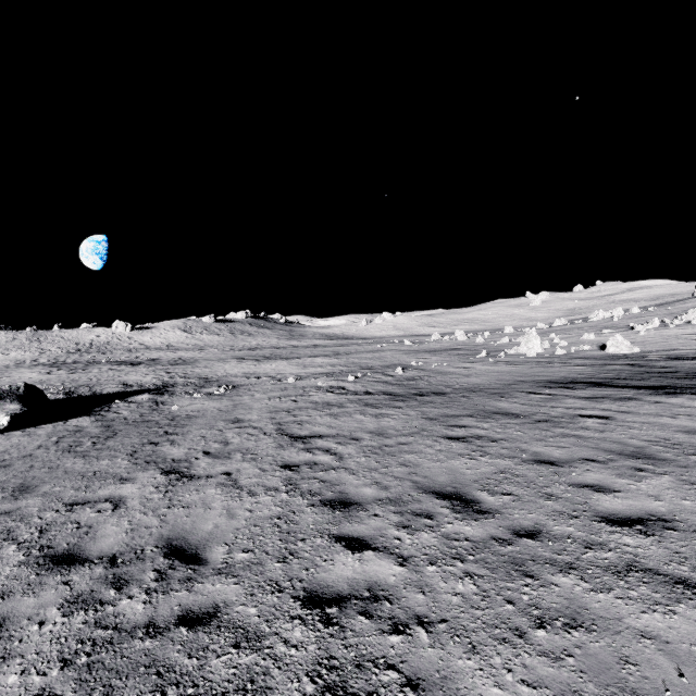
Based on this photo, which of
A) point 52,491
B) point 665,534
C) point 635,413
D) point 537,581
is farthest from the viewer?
point 635,413

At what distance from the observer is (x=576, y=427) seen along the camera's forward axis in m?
8.81

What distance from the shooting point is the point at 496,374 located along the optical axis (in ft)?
60.1

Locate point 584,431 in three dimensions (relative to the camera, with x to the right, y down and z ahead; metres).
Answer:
(5.79, 2.04, 8.52)

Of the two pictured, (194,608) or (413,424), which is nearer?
(194,608)

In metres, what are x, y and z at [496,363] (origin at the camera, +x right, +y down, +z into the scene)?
(9.70, 1.03, 22.73)

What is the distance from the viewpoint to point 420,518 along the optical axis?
17.1ft

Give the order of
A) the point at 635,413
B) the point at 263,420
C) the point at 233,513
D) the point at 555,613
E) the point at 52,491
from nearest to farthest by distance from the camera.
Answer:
the point at 555,613
the point at 233,513
the point at 52,491
the point at 635,413
the point at 263,420

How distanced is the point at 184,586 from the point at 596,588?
4.57 meters

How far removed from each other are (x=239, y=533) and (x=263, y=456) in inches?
133

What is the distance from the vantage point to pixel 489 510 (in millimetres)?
5270

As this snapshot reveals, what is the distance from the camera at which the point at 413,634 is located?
10.6ft

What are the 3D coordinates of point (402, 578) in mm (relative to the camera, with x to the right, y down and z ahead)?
(629, 2636, 3988)

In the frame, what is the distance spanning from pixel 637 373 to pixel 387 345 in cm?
3300

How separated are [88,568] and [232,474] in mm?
3042

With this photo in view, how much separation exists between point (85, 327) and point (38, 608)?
297ft

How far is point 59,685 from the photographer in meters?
3.02

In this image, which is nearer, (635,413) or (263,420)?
(635,413)

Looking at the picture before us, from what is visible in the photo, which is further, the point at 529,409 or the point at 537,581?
the point at 529,409

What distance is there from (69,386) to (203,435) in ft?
70.3

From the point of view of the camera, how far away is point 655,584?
3.61m

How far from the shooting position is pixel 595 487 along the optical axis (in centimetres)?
572

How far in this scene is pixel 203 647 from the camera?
3.28m
